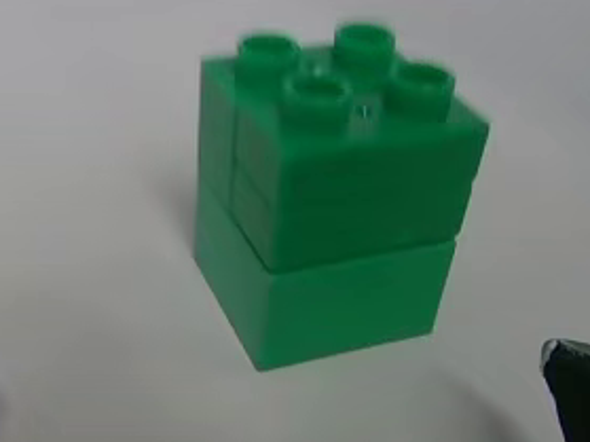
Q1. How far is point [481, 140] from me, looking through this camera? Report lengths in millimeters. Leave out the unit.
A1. 115

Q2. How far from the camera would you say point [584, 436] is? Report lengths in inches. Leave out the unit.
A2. 3.8

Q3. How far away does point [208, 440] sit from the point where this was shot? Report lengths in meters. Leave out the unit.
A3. 0.114

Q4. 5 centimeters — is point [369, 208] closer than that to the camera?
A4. Nope.

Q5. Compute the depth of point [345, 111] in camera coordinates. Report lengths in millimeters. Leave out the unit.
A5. 109

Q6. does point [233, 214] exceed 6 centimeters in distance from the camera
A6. Yep.

